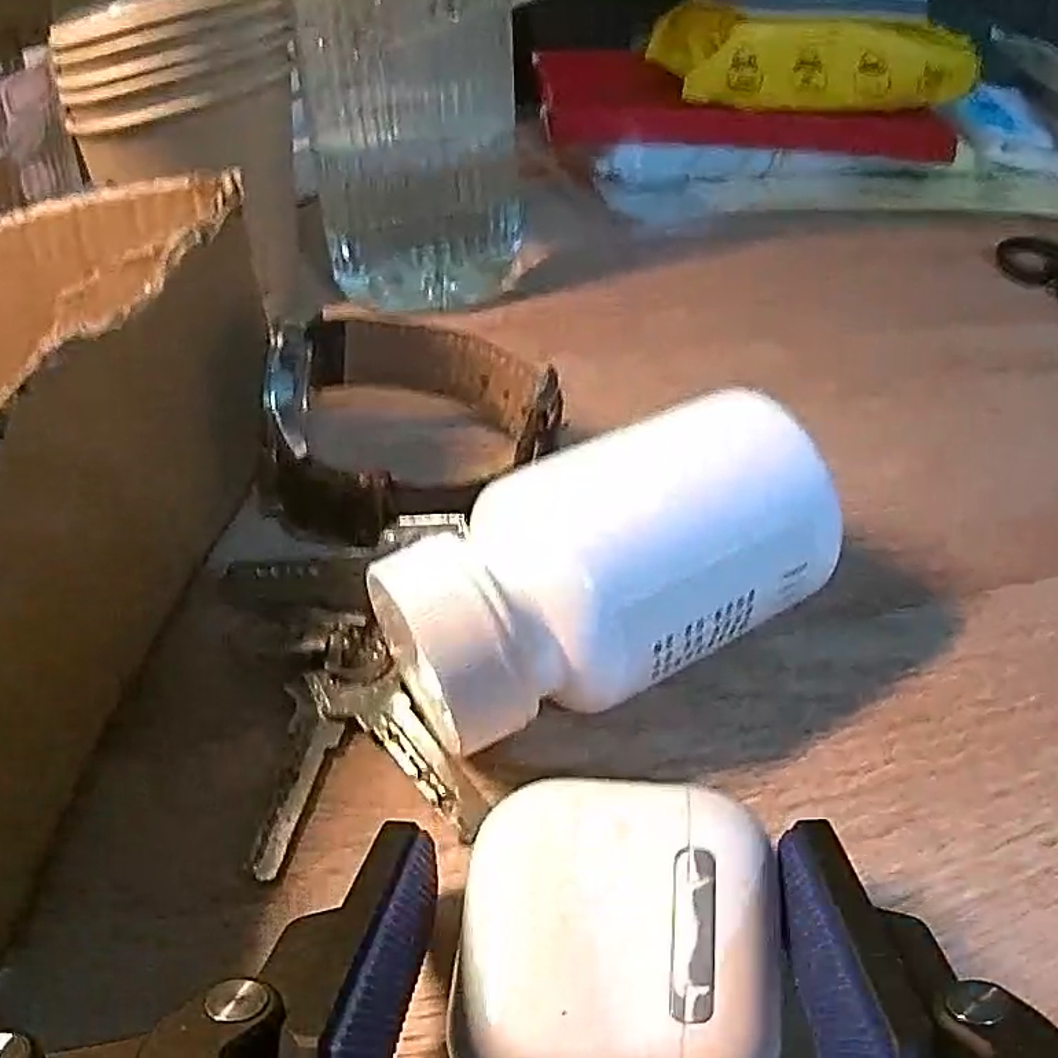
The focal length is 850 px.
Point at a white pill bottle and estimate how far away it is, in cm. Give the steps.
Position in the image: (620, 558)
Opposite edges: (556, 454), (667, 677)
Size in pixels = sqrt((667 - 556)**2 + (677 - 454)**2) = 249 px
Real size ~ 4.0 cm
Distance from the camera = focal length * real size / size in pixels = 850 * 4.0 / 249 = 13.7 cm
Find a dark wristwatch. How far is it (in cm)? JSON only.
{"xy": [330, 503], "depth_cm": 15.8}
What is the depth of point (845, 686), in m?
0.156
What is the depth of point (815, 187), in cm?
31.0
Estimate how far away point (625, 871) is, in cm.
10.6
